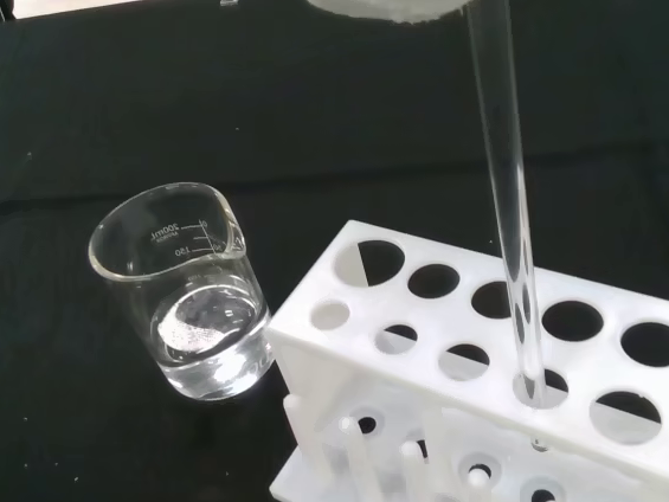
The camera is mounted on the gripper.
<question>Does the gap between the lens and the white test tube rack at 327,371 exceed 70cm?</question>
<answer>No</answer>
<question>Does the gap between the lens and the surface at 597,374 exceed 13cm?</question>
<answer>Yes</answer>
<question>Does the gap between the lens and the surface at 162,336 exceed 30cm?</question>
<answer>Yes</answer>
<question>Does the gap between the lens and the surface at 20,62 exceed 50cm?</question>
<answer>Yes</answer>
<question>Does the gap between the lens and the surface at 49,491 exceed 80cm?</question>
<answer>No</answer>
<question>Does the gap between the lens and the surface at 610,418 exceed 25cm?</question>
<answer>Yes</answer>
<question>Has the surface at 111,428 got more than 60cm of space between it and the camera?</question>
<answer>No</answer>
